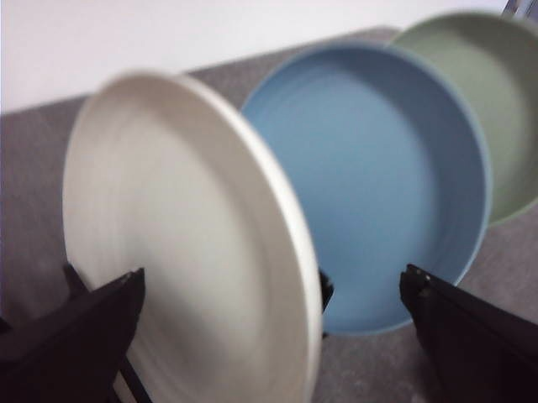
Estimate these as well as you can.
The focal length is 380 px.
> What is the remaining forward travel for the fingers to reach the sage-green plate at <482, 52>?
10.3 in
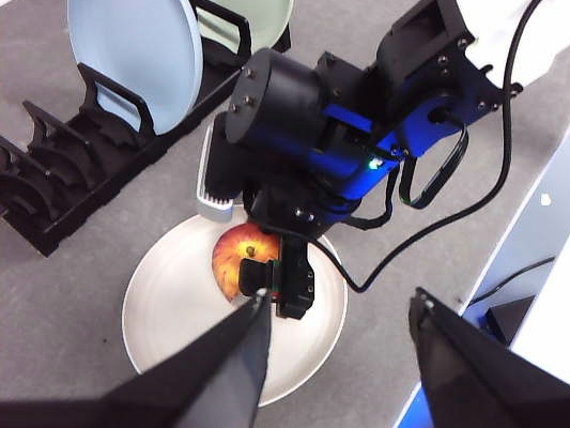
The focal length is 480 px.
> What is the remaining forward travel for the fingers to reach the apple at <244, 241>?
12.9 in
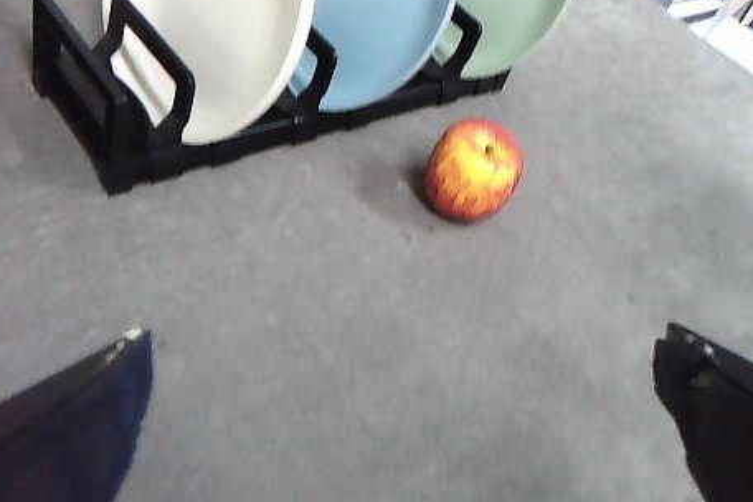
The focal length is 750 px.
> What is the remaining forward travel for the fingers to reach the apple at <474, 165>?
16.4 in
